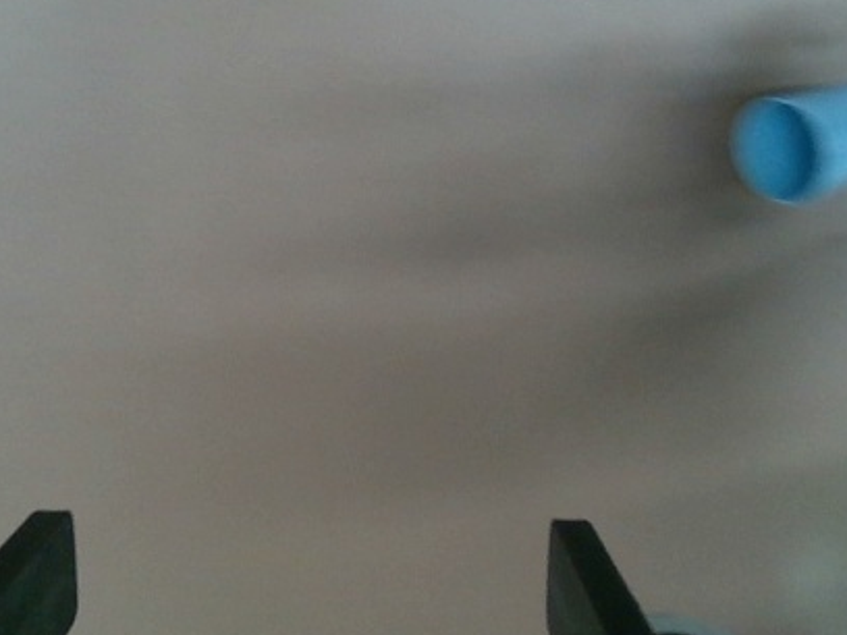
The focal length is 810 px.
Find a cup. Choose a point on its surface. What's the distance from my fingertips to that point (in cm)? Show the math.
Where the fingertips would meet: at (313, 564), depth ≈ 16.4 cm
Cup: at (827, 140), depth ≈ 54.4 cm
Ahead = object depth - fingertip depth = 54.4 - 16.4 = 38.0 cm
Right of the fingertips ≈ 32.6 cm
Down from the fingertips ≈ -14.4 cm
Distance = sqrt(ahead^2 + right^2 + down^2) = sqrt(38.0^2 + 32.6^2 + (-14.4)^2) = 52.1 cm
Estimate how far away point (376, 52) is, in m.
0.525
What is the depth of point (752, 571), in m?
0.739
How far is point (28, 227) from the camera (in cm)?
49.9
